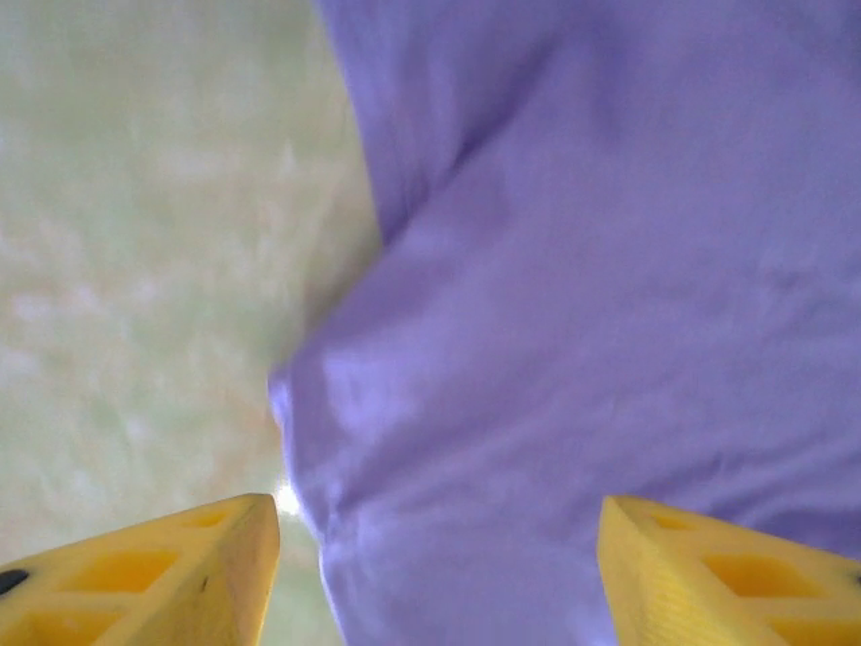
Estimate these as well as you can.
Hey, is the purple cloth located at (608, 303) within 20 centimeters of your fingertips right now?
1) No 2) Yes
2
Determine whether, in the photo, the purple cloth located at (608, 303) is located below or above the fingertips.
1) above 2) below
1
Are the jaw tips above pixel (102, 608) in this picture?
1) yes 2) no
1
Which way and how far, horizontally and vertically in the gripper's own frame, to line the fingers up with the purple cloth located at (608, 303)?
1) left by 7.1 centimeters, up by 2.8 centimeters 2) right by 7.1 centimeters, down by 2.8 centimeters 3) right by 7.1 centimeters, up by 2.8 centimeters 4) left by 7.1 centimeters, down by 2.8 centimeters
2
